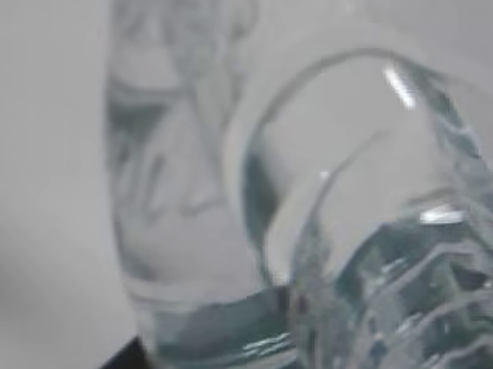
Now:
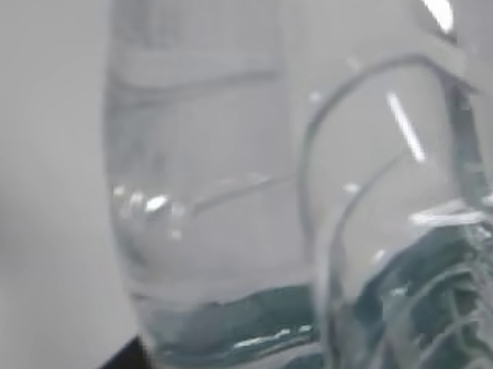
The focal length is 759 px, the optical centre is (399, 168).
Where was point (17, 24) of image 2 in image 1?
[33, 117]
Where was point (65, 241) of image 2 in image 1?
[125, 308]
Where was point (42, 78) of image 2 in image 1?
[68, 162]
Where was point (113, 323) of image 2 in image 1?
out of view
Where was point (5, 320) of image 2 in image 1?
out of view
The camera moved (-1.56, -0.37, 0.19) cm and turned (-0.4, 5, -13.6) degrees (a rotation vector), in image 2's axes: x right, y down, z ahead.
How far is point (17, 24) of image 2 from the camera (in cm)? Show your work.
In image 1: (33, 117)
Lens distortion: small
Corrected for the turn = (33, 117) rotated by (0.4, -5, 13.6) degrees = (-28, 12)
Parallax in x = -28 - 17 = -45 px
Pixels from centre = -28 - 399 = -427 px
Depth = (focal length · move right - pixels from centre · move ahead) / parallax = (759 · (-1.56) - (-427) · 0.19) / (-45) = (-1184.04 - (-81.13)) / (-45) = -1102.91 / (-45) = 24.5 cm
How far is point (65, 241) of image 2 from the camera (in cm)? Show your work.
In image 1: (125, 308)
Lens distortion: small
Corrected for the turn = (125, 308) rotated by (0.4, -5, 13.6) degrees = (22, 229)
Parallax in x = 22 - 65 = -43 px
Pixels from centre = 22 - 399 = -377 px
Depth = (focal length · move right - pixels from centre · move ahead) / parallax = (759 · (-1.56) - (-377) · 0.19) / (-43) = (-1184.04 - (-71.63)) / (-43) = -1112.41 / (-43) = 25.9 cm
